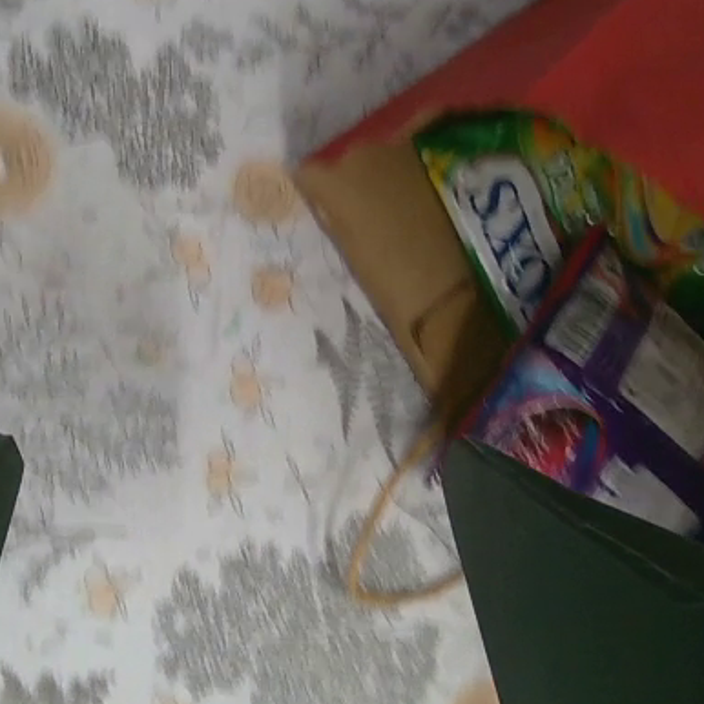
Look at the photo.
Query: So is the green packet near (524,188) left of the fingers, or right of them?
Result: Right.
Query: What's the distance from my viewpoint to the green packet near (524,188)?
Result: About 12.1 inches.
